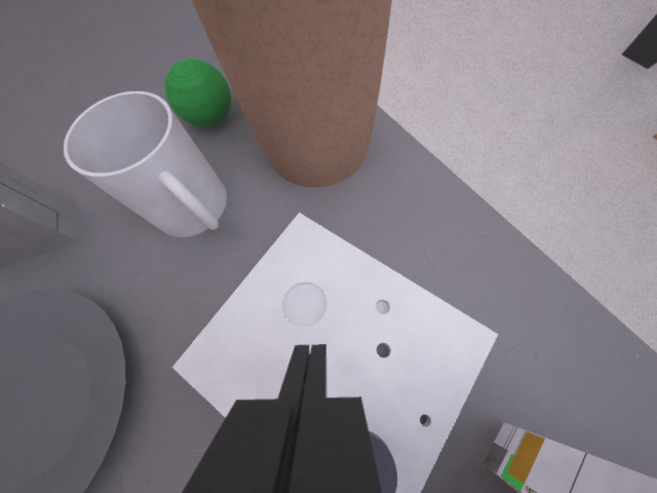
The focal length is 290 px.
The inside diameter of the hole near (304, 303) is 3.8 cm.
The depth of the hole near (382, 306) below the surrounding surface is 0.9 cm.
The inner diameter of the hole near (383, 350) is 1.1 cm.
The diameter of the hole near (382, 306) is 1.2 cm.
